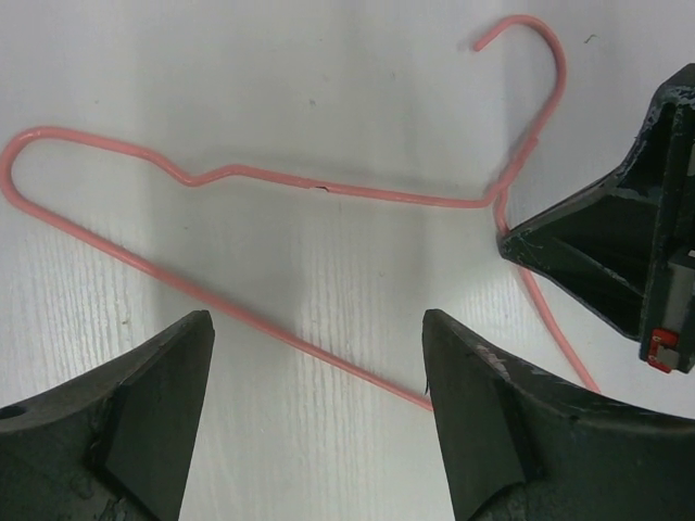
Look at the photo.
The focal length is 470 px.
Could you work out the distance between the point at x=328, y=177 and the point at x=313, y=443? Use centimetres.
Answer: Approximately 12.5 cm.
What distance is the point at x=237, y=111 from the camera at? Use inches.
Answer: 8.1 in or so.
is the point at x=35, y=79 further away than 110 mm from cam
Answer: Yes
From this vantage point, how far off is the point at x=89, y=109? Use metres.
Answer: That's 0.187 m.
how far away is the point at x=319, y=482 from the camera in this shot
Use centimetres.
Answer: 22.1 cm from the camera.
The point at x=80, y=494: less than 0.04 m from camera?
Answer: No
